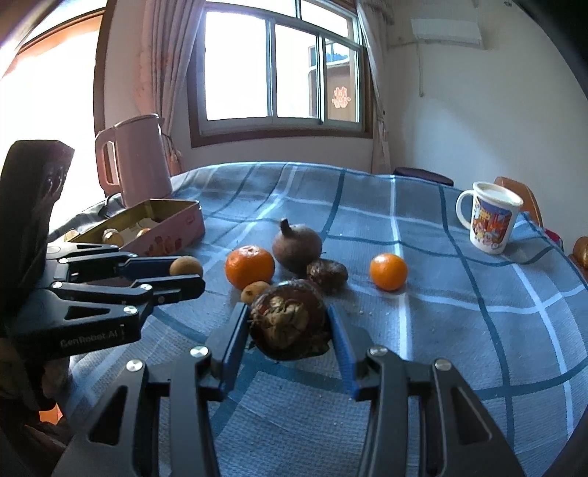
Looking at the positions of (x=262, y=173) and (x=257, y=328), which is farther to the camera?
(x=262, y=173)

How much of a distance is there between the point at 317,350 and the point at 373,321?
0.09 meters

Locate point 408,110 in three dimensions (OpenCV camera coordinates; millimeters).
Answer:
(1354, -1573, 1876)

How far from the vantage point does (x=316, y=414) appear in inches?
4.24

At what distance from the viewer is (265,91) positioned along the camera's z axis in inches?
52.00

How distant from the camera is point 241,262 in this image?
198mm

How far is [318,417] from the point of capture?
10.6 centimetres

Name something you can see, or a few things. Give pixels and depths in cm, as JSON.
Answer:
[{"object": "dark brown lumpy fruit", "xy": [290, 323], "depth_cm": 9.8}, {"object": "pink kettle", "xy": [134, 161], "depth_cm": 40.3}, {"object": "box", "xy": [173, 224], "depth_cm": 26.2}]

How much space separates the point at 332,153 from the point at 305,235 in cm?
187.4

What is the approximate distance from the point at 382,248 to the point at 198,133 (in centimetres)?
124.2

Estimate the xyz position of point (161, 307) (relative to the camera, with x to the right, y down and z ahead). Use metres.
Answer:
(-0.118, 0.053, 0.184)

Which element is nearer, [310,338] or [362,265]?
[310,338]

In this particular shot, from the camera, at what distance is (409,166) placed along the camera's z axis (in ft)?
7.15

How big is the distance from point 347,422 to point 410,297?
0.13 m

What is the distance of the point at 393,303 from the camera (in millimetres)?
184

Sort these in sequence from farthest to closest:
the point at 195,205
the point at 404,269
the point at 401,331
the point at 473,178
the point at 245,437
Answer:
the point at 473,178 → the point at 195,205 → the point at 404,269 → the point at 401,331 → the point at 245,437

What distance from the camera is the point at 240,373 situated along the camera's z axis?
135 mm

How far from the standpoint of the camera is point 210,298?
0.20m
